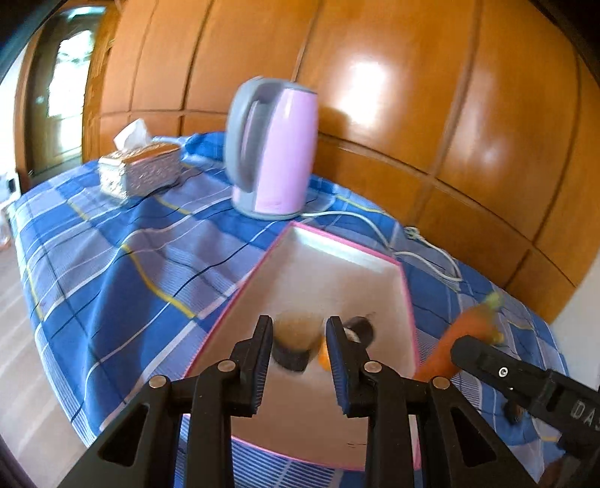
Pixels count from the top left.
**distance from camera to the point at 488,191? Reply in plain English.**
About 40.4 cm from the camera.

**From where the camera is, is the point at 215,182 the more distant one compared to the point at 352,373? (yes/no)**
yes

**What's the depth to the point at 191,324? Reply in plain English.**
Approximately 19.3 cm.

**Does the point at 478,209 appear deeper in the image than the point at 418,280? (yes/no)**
yes

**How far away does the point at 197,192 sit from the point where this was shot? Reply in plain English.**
Maybe 44.1 cm.

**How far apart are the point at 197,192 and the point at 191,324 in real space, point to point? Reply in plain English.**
Approximately 34.2 cm.

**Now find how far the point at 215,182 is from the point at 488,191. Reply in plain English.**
Around 66.3 cm, point to point.

